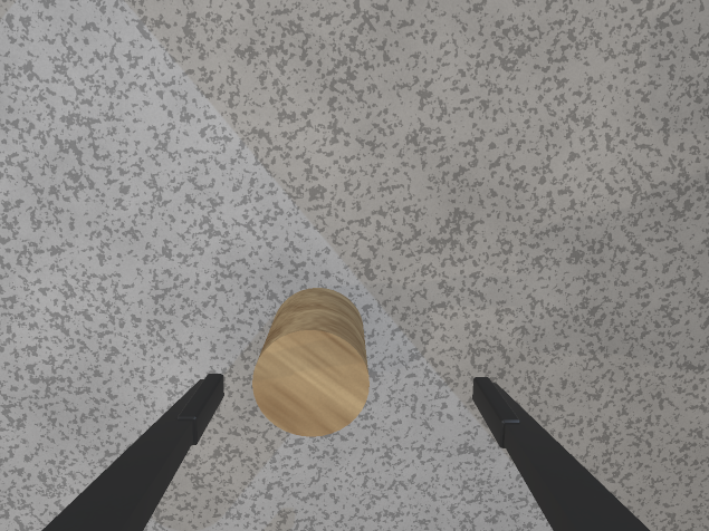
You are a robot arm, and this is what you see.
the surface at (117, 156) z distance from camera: 20 centimetres.
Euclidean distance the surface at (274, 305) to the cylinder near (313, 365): 6 centimetres.
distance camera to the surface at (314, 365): 17 centimetres.
